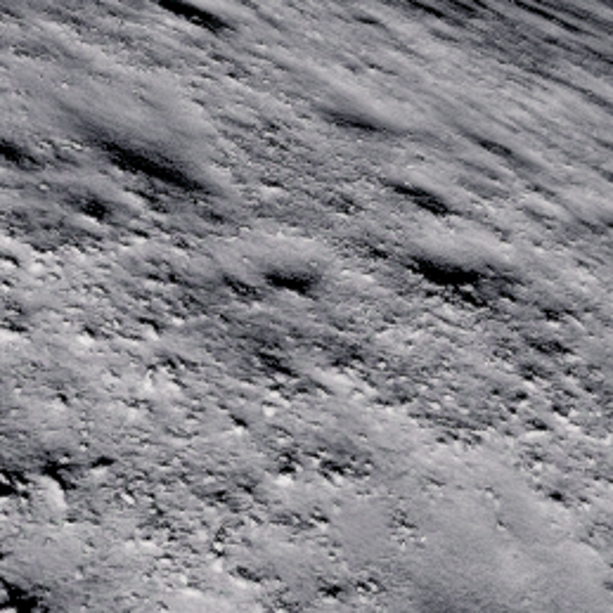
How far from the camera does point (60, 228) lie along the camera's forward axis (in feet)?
14.6

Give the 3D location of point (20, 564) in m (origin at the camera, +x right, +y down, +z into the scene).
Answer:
(-1.09, 0.98, 2.87)

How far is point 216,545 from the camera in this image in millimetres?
3214

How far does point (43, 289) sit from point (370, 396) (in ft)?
6.15

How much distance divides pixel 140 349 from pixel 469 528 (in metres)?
1.92

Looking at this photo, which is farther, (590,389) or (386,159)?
(386,159)

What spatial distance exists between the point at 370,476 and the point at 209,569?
1.04 metres

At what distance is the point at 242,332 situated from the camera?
14.2 feet

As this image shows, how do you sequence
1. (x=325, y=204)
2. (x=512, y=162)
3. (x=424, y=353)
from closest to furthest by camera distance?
(x=424, y=353), (x=325, y=204), (x=512, y=162)

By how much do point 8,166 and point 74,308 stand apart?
4.23ft

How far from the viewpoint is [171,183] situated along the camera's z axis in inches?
205

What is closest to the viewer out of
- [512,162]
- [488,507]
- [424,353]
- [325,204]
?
[488,507]

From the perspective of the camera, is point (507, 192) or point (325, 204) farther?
point (507, 192)

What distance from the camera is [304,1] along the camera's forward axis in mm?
9234

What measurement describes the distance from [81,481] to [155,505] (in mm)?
328

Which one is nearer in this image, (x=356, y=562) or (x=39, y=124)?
(x=356, y=562)

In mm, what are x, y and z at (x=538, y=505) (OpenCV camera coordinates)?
(1265, 1086, 4118)

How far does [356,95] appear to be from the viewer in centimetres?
757

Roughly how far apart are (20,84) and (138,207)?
4.93 feet

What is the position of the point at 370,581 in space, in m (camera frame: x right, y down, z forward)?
(0.29, 1.23, 3.37)

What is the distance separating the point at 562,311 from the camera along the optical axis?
5819mm

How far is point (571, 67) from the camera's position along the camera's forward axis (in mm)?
11519

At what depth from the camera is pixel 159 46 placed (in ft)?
22.3
